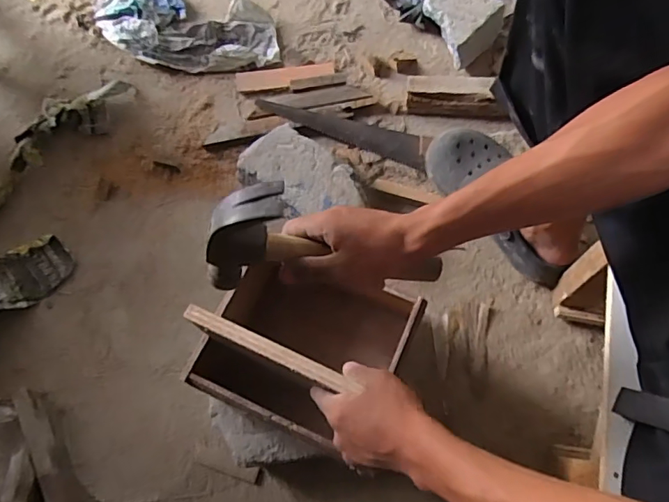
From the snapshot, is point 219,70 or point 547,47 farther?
point 219,70

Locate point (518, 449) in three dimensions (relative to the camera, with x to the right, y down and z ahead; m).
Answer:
(0.258, 0.278, 0.658)

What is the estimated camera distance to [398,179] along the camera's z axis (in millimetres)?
799

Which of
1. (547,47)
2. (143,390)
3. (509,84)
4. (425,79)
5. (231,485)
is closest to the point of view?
(547,47)

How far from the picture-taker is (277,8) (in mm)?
977

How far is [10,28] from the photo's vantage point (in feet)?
3.380

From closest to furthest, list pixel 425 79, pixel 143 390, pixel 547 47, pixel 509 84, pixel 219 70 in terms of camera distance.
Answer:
pixel 547 47, pixel 509 84, pixel 143 390, pixel 425 79, pixel 219 70

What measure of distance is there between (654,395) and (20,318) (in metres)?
0.843

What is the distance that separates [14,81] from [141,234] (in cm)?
41.7

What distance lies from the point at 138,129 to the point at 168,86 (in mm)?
102

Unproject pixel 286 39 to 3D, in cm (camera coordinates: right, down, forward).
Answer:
(-8.6, -39.3, 94.0)

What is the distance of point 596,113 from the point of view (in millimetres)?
348

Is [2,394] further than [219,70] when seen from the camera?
No

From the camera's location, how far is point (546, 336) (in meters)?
0.685

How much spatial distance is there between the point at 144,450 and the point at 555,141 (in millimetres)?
657

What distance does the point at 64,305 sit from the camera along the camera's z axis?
2.627 ft

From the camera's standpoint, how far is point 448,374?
70.2cm

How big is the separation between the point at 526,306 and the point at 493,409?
158 millimetres

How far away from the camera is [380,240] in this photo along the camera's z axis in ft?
1.320

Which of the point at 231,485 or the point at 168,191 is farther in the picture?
the point at 168,191

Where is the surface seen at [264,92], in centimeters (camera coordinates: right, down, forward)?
(-11.9, -27.8, 89.1)

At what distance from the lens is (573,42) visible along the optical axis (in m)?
0.394

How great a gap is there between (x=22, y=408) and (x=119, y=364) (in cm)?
12.7
